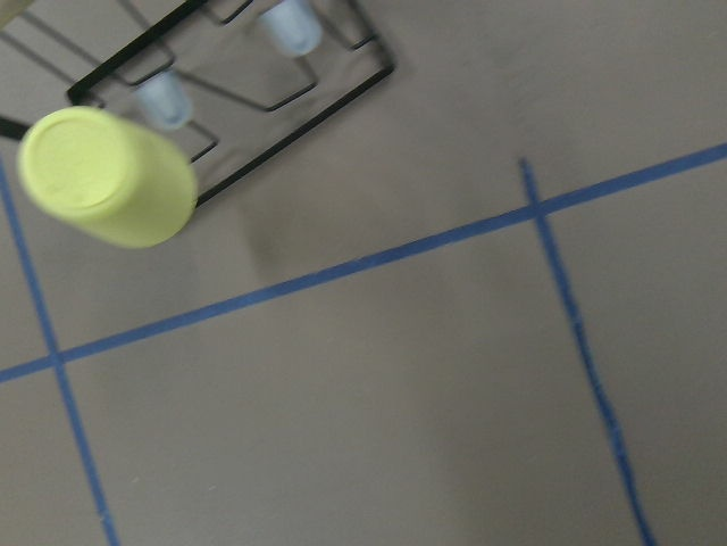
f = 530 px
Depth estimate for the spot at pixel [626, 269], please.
36.8 cm

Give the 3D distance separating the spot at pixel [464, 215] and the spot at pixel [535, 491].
20.6 cm

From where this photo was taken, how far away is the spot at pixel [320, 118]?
39.5 cm

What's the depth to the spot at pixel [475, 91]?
38.1 cm

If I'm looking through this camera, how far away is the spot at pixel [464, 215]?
38.4 cm

